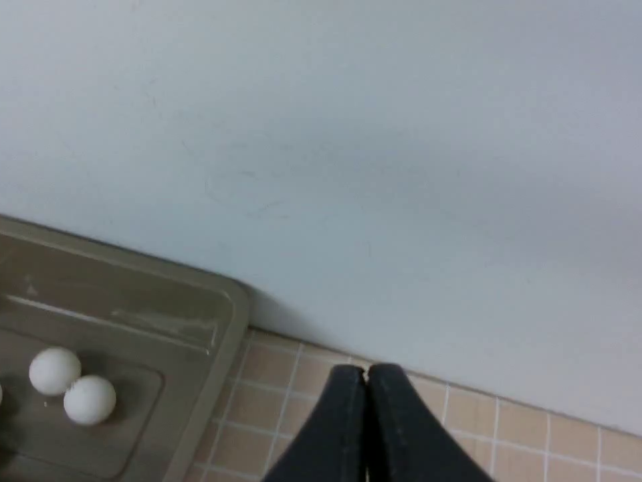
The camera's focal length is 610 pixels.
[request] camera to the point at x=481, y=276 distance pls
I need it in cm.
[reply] 40.5 centimeters
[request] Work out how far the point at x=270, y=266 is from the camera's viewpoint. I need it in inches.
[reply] 18.8 inches
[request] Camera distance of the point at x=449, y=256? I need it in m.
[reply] 0.398 meters
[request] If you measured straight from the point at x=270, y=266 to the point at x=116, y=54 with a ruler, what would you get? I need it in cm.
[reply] 20.2 centimeters
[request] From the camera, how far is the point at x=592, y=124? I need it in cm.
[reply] 27.6 centimeters
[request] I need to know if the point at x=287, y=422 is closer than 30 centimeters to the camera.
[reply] no
